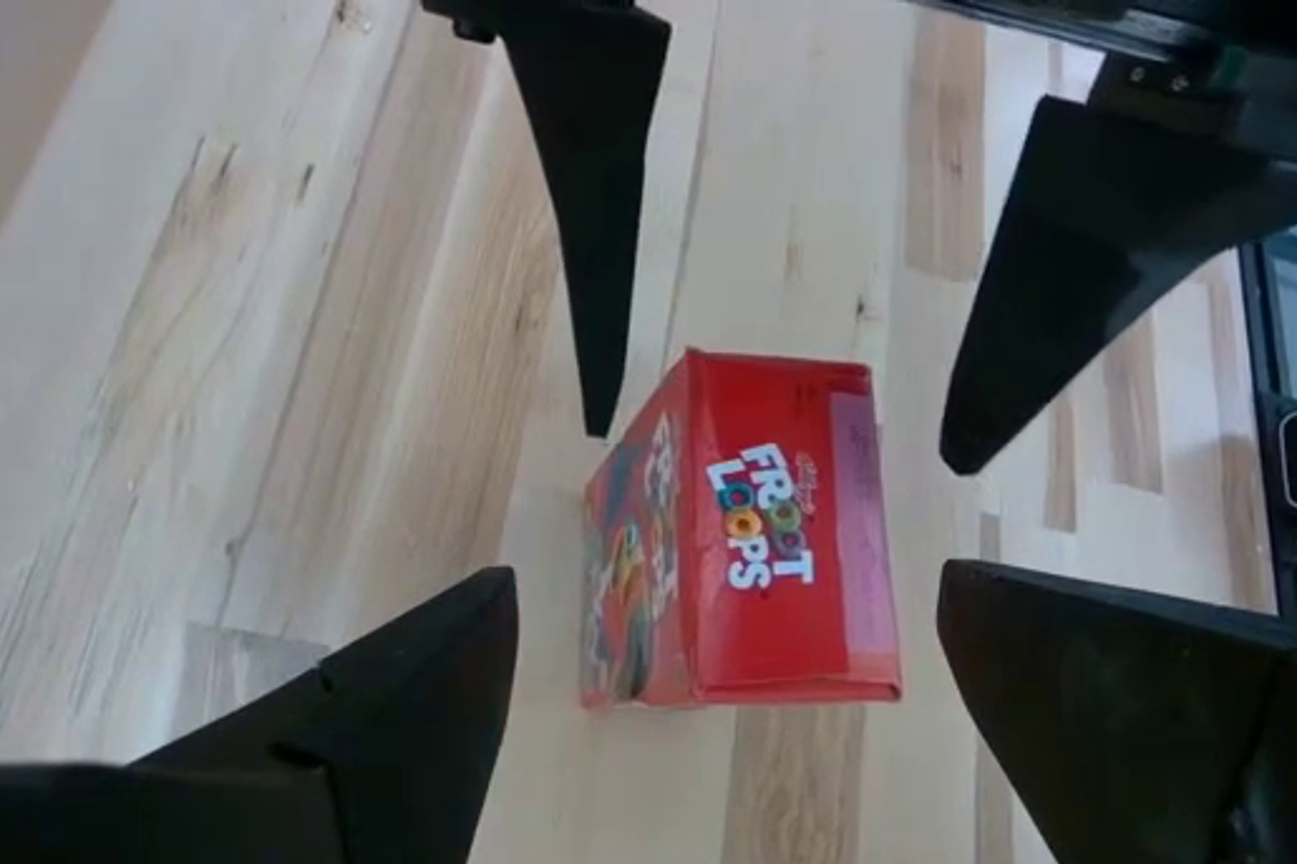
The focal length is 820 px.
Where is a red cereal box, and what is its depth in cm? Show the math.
Pixel: (736, 565)
Edges: (733, 355), (740, 700)
Span in the image = √((740 − 733)² + (700 − 355)²) = 345 px
Physical span ≈ 7.0 cm
Depth = focal length × physical span ÷ span in the image = 820 × 7.0 ÷ 345 = 16.6 cm
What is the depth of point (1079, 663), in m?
0.076
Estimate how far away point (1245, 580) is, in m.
0.342
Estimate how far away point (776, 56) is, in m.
0.366
